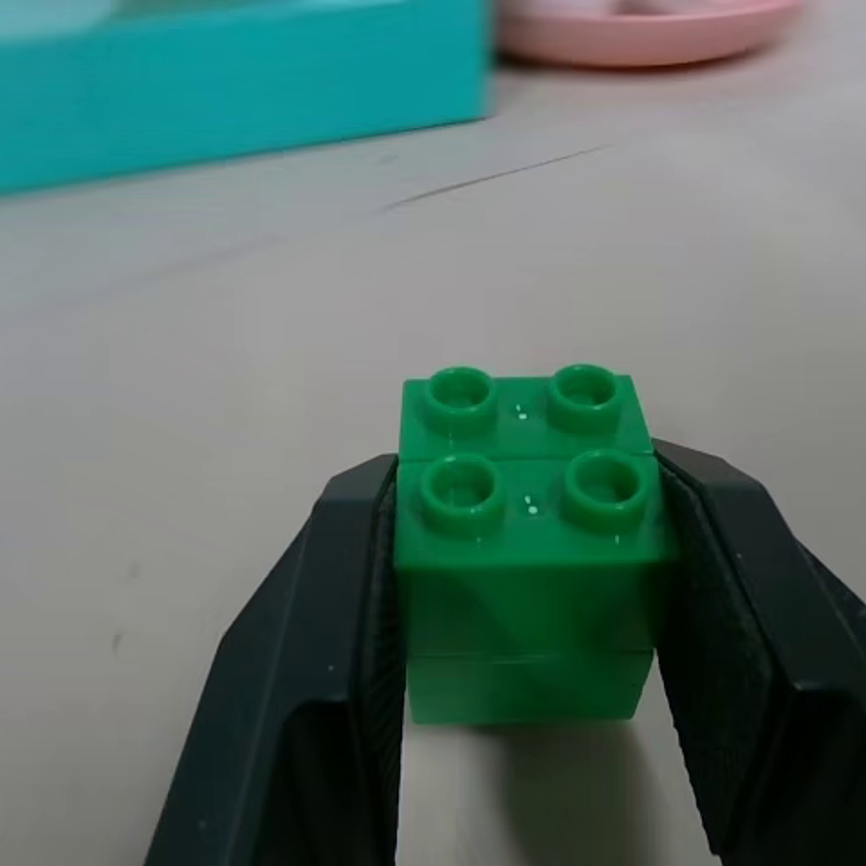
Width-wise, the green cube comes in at 3 cm.
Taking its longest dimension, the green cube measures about 5 cm.
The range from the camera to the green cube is 8 cm.
